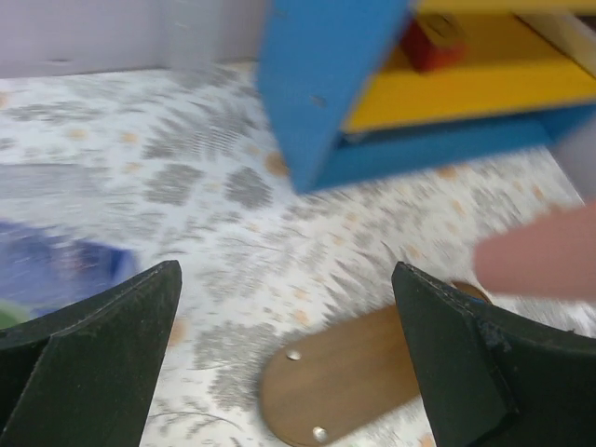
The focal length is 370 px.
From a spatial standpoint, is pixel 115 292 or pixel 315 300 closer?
pixel 115 292

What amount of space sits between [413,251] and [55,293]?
0.42 metres

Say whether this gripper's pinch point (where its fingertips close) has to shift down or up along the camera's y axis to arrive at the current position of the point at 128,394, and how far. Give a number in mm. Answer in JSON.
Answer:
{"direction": "down", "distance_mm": 30}

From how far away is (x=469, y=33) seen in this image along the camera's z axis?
0.48 meters

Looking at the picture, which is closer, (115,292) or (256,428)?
(115,292)

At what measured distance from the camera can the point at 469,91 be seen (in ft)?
1.40

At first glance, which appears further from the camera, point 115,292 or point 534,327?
point 115,292

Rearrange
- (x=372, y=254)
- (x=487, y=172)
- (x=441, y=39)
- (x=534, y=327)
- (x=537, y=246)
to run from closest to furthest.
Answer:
(x=534, y=327), (x=537, y=246), (x=441, y=39), (x=372, y=254), (x=487, y=172)

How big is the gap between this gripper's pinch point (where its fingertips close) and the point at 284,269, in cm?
28.4

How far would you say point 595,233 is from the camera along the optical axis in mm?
254

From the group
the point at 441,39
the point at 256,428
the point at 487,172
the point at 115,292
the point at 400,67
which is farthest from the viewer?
the point at 487,172

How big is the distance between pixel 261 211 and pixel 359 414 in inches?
9.83

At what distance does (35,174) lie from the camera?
25.7 centimetres

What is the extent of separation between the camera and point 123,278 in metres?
0.32

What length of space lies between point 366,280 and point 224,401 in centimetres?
21.3

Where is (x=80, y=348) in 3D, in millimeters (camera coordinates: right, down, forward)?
(-46, 27, 79)

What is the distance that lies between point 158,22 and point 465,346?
1.716ft

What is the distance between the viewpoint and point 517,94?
1.476 ft

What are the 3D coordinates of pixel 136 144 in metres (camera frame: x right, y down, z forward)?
(-0.191, -0.102, 0.451)

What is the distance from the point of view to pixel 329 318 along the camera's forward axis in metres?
0.42

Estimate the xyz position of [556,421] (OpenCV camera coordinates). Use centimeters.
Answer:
(4.6, 3.4, 6.2)

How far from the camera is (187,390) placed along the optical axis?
35.5 centimetres

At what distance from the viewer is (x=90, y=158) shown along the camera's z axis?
1.407 ft

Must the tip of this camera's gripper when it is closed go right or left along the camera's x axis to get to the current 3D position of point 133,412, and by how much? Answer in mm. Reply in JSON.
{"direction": "left", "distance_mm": 45}

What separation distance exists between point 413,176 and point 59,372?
53.3 cm

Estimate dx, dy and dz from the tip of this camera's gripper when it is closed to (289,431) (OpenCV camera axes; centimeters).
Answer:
(0.0, 17.3, 18.9)

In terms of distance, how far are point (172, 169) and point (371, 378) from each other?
33.0 centimetres
